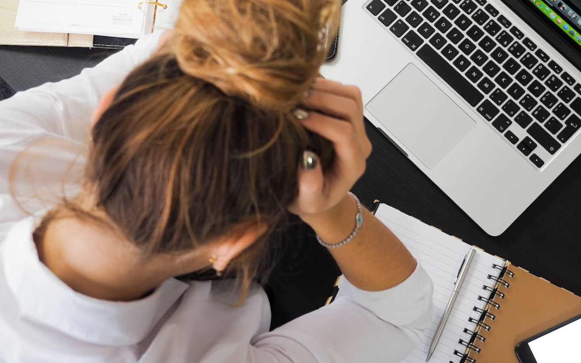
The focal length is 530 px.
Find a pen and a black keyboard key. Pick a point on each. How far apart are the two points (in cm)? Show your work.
Pen: pixel (451, 299), depth ≈ 58.3 cm
Black keyboard key: pixel (450, 75), depth ≈ 62.2 cm
Gap in the image plane ≈ 25.5 cm
Depth gap = 62.2 - 58.3 = 3.9 cm
Total distance = sqrt(gap in the image plane^2 + depth gap^2) = sqrt(25.5^2 + 3.9^2) = 25.8 cm
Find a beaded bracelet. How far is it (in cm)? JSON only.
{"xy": [355, 230], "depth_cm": 52.9}
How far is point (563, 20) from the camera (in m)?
0.609
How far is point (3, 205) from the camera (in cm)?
50.4
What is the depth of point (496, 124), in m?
0.615
